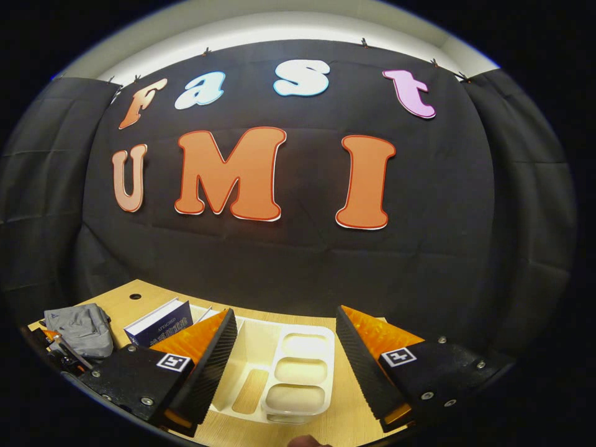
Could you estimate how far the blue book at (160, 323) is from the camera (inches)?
9.2 in or so.
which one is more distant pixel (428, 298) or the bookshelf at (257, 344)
That would be pixel (428, 298).
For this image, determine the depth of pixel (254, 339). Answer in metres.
The camera is 0.347 m from pixel (254, 339).
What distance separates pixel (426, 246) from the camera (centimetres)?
That's 55.6 cm.
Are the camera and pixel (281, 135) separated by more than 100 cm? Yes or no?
No.
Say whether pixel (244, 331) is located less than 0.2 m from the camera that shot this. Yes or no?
No.
